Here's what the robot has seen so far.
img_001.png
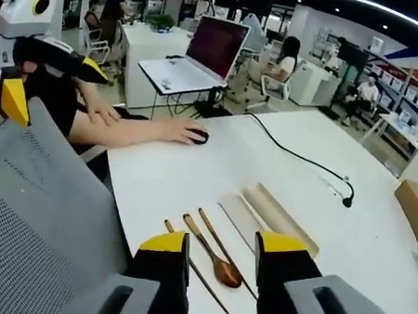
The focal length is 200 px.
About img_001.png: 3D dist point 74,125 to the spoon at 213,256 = 44.3cm
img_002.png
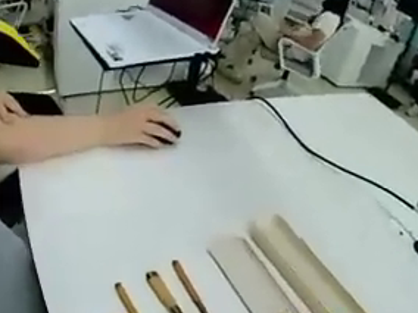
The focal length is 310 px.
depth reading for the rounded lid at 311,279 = 38.1cm
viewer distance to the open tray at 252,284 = 37.6cm
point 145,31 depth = 71.4cm
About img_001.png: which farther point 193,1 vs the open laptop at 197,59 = point 193,1
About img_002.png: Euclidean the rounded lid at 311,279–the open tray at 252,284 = 8.3cm
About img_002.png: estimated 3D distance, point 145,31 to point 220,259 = 57.3cm
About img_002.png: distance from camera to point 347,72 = 350.5cm
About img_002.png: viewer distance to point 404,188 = 64.0cm
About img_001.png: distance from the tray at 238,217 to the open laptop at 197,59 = 71.1cm
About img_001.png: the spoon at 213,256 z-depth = 34.2cm
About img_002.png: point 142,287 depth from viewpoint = 34.3cm
